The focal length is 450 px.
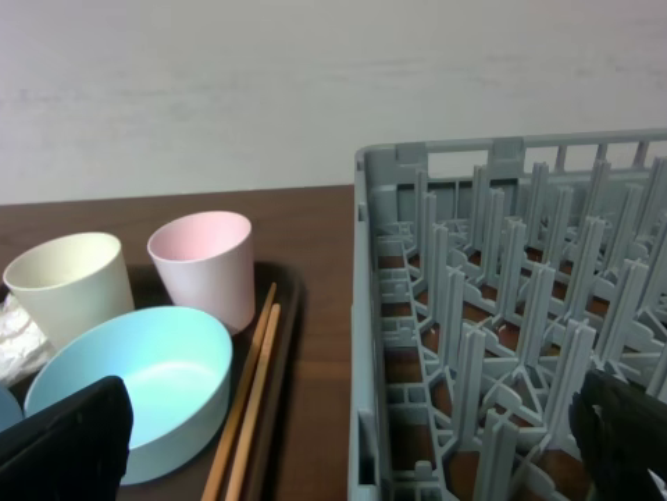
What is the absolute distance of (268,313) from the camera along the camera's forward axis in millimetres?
379

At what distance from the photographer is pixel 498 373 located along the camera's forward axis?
0.301m

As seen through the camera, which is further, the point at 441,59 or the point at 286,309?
the point at 441,59

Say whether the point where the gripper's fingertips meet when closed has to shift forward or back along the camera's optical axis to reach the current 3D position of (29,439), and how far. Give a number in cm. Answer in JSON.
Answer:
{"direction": "back", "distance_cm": 2.5}

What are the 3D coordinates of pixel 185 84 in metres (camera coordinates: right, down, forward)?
(-0.186, -0.210, 0.571)

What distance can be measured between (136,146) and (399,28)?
376 millimetres

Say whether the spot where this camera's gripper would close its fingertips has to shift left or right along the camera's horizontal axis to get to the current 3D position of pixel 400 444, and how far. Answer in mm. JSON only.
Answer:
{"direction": "right", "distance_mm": 38}

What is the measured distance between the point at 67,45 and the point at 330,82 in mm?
325

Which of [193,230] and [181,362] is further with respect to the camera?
[193,230]

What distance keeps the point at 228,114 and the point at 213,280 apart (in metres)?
0.323

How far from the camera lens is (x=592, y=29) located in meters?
0.513

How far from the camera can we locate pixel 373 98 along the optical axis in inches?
22.28

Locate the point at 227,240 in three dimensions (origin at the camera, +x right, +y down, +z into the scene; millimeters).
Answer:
(-88, -9, 378)

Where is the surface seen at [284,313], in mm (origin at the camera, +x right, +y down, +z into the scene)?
(-42, 54, 388)

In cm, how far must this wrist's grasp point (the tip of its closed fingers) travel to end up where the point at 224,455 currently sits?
20.1

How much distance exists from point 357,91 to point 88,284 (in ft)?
1.281

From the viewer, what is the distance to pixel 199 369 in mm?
331

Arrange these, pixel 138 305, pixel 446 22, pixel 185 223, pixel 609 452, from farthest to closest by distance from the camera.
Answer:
1. pixel 446 22
2. pixel 138 305
3. pixel 185 223
4. pixel 609 452

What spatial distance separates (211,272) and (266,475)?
14.3cm

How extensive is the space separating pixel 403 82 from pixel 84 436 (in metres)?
0.547

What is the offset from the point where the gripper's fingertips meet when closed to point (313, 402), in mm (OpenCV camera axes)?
(-16, 68, 209)

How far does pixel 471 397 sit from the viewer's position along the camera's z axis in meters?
0.240

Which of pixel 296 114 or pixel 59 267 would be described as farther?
pixel 296 114

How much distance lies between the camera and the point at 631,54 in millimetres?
522

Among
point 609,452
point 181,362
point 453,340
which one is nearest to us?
point 609,452

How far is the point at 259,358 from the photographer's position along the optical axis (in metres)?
0.328

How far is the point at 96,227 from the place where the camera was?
1.892ft
